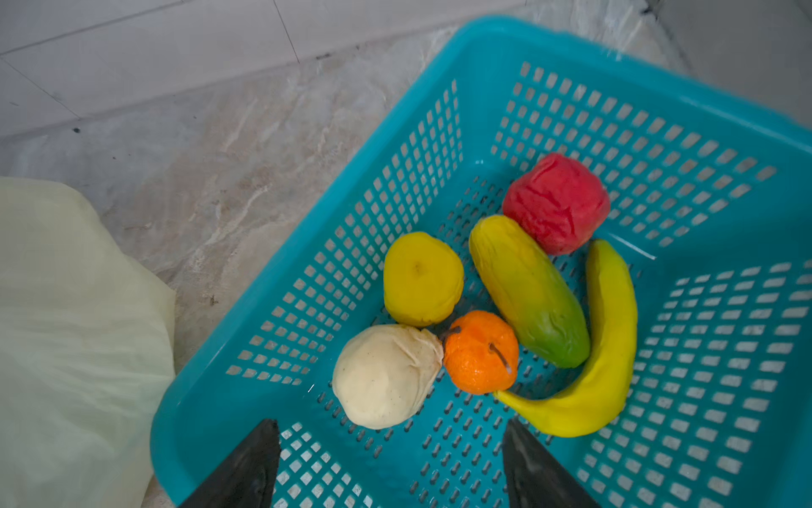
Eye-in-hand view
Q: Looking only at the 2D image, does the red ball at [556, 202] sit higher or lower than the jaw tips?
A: higher
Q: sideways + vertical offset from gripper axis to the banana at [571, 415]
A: 12.5 cm right; 8.5 cm down
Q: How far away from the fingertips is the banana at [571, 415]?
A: roughly 16.7 cm
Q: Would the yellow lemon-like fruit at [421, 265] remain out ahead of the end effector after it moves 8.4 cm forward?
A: yes
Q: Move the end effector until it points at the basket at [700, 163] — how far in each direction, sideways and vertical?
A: 20.2 cm right; 6.2 cm up
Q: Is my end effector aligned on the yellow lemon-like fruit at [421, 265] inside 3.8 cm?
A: yes
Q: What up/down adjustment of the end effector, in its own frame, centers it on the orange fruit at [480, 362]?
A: 5.6 cm down
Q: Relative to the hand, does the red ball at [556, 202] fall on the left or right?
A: right
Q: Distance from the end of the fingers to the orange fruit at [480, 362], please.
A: roughly 12.1 cm
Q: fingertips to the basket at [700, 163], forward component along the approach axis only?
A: roughly 13.1 cm
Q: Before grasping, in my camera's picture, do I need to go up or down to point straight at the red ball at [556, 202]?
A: up
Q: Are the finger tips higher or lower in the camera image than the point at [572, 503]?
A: higher
